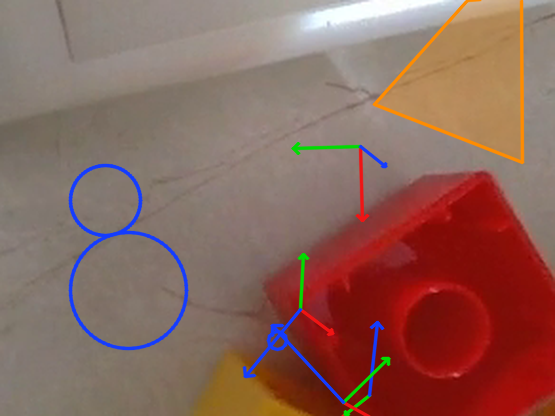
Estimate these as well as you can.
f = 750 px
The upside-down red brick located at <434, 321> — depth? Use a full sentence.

By my estimate, the upside-down red brick located at <434, 321> is 10.7 centimeters from the camera.

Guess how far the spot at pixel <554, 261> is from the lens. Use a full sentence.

Along the camera's viewing axis, the spot at pixel <554, 261> is 13.3 centimeters out.

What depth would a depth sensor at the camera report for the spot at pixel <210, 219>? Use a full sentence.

The spot at pixel <210, 219> has a depth from the camera of 12.0 centimeters.

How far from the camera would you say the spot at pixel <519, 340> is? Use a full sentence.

The camera sees the spot at pixel <519, 340> at a depth of 10.8 centimeters.

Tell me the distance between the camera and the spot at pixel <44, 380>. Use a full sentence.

The spot at pixel <44, 380> appears at a camera distance of 11.4 centimeters.

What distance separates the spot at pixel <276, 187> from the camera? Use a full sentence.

The z-distance from the camera to the spot at pixel <276, 187> is 12.3 centimeters.

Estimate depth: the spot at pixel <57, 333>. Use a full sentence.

The spot at pixel <57, 333> lies at roughly 11.5 centimeters from the camera.

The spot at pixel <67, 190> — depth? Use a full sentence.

The spot at pixel <67, 190> sits 11.5 centimeters from the camera.

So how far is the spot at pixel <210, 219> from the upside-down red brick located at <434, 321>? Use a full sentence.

Measured point to point, the spot at pixel <210, 219> and the upside-down red brick located at <434, 321> are 3.7 centimeters apart.

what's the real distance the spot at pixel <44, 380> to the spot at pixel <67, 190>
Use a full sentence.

The spot at pixel <67, 190> lies at a distance from the spot at pixel <44, 380> of about 3.1 centimeters.

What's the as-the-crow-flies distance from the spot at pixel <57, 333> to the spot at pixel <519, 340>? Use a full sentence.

A straight line from the spot at pixel <57, 333> to the spot at pixel <519, 340> would be 6.8 centimeters long.

